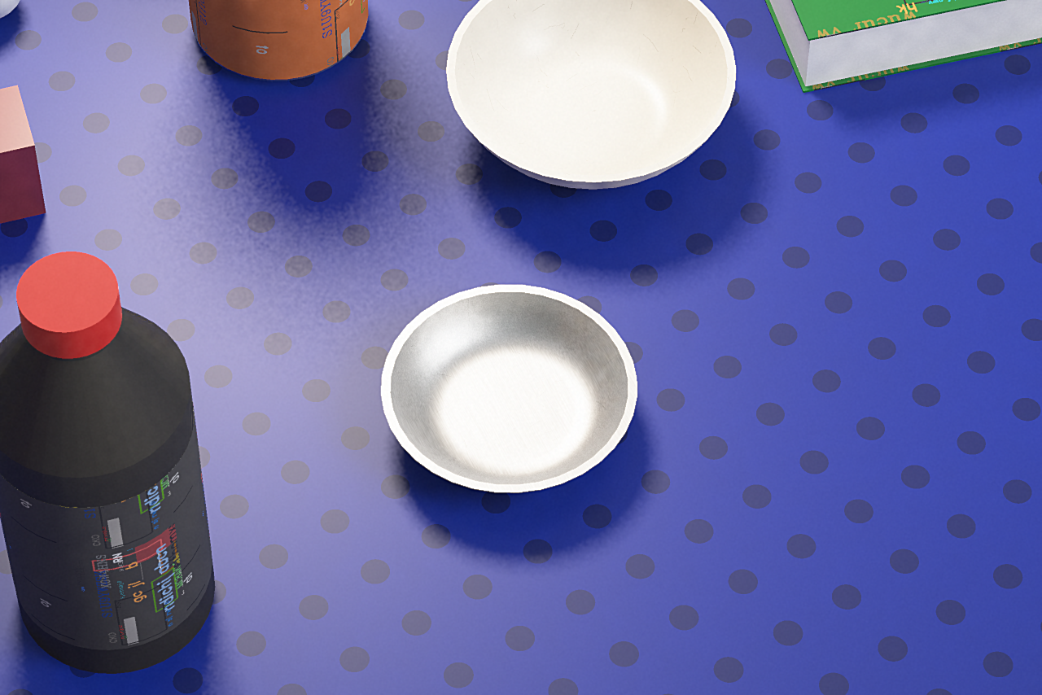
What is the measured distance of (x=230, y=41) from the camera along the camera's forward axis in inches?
51.00

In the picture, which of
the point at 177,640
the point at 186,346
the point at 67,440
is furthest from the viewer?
the point at 186,346

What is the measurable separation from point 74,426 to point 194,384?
169 millimetres

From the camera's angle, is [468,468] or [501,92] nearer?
[468,468]

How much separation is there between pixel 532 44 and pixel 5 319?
220 mm

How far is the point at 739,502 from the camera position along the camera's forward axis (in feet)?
3.945

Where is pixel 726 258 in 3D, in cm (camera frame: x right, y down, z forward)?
(7.3, -3.2, 126.4)

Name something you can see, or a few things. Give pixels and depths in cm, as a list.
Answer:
- bottle (100, 474): 107.1 cm

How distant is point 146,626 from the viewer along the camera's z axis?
1144 millimetres

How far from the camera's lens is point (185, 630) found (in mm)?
1162

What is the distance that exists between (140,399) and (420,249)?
0.217m

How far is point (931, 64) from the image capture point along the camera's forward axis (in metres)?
1.317

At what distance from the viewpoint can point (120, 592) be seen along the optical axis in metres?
1.124

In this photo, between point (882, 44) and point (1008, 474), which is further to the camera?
point (882, 44)

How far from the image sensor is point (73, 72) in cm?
131.5

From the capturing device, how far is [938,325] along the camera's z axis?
1247mm

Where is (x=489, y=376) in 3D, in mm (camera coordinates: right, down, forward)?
(-11, 10, 1228)
